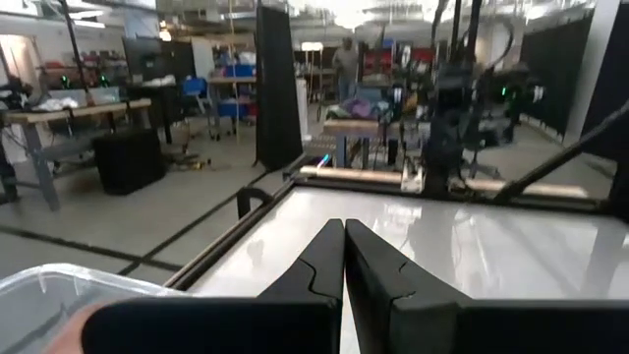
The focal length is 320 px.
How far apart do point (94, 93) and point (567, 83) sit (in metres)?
4.77

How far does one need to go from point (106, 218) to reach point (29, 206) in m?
0.94

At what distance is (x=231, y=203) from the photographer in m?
2.92

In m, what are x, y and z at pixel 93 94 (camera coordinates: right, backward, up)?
(-2.177, -3.078, 0.830)

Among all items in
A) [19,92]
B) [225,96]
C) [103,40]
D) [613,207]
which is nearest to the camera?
[613,207]

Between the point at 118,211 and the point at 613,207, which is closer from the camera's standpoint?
the point at 613,207

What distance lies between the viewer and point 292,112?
3561 mm

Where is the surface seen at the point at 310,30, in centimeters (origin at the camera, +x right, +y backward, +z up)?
(-10.1, -474.9, 222.7)

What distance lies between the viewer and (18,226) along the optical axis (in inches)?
101.68

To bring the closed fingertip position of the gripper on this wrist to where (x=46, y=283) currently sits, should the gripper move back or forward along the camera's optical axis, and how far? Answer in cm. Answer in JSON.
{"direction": "forward", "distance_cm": 16.1}

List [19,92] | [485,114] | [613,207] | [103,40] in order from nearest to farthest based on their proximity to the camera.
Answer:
1. [485,114]
2. [613,207]
3. [19,92]
4. [103,40]

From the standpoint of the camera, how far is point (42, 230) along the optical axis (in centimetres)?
252.0

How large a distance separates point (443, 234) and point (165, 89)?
4161 millimetres

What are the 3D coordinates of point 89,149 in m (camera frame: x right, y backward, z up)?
(-2.262, -3.146, 0.299)

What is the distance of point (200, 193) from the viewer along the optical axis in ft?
10.34

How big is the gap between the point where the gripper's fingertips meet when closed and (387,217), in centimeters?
60.5

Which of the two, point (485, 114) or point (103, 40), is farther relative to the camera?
point (103, 40)

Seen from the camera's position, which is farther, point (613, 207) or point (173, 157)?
point (173, 157)

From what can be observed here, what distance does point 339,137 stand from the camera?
192.5cm

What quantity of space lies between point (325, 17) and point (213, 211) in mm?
3415

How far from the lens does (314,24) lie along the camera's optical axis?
4.71 m

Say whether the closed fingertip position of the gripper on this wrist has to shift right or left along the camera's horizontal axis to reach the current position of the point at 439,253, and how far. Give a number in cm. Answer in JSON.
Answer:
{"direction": "right", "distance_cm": 20.7}

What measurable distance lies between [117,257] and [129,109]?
1953 millimetres

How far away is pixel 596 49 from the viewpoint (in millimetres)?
3025

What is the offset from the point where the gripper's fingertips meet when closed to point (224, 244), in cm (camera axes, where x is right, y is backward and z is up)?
(-17.9, -47.2, -9.9)

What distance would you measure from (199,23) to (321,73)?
2061 mm

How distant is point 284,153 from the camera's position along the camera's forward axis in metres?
3.59
